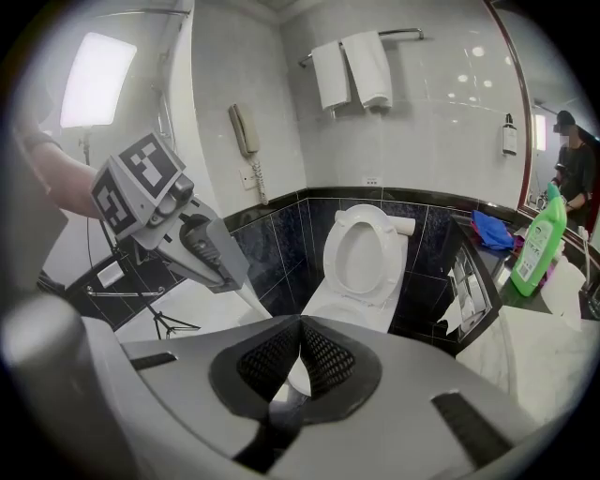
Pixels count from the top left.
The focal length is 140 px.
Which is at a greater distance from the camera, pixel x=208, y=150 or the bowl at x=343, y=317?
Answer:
the bowl at x=343, y=317
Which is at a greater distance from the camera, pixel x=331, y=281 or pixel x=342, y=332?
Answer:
pixel x=331, y=281
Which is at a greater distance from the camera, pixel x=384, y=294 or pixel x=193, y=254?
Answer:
pixel x=384, y=294
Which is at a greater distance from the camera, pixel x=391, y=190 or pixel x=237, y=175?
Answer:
pixel x=391, y=190
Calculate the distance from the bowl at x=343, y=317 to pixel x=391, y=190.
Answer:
69.1 centimeters
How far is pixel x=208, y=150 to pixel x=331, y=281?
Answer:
76.5 centimeters
